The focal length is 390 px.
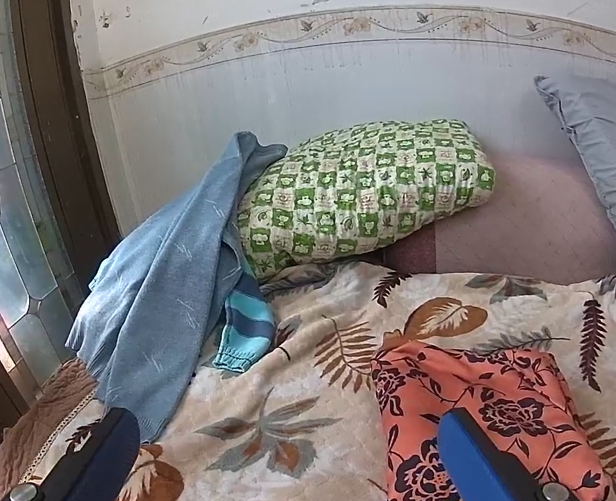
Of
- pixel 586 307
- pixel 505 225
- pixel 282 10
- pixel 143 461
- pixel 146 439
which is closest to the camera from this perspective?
pixel 143 461

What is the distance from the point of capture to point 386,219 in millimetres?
684

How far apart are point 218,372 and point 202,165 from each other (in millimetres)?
768

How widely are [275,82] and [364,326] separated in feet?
2.35

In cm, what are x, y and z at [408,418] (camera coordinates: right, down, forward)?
(10.3, 16.5, 35.4)

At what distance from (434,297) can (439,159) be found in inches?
10.05

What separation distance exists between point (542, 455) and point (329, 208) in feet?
1.70

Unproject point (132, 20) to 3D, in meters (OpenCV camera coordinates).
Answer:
(-0.521, -0.739, 0.971)

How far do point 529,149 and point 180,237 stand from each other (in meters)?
0.90

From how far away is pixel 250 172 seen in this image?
764 mm

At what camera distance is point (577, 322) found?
552 millimetres

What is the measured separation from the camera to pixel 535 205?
2.327ft

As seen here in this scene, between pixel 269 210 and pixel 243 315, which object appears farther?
pixel 269 210

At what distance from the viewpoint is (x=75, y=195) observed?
100.7 centimetres

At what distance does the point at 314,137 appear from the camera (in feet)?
3.40

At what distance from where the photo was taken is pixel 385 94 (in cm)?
95.1

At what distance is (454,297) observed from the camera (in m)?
0.67

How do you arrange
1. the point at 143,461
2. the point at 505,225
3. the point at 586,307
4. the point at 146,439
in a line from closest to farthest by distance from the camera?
1. the point at 143,461
2. the point at 146,439
3. the point at 586,307
4. the point at 505,225

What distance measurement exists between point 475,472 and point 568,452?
32.9 centimetres

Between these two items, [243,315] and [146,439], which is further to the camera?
[243,315]

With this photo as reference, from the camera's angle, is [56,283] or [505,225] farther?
[56,283]

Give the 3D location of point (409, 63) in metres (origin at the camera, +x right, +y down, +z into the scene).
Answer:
(0.264, -0.491, 0.904)

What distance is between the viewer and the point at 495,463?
0.255ft
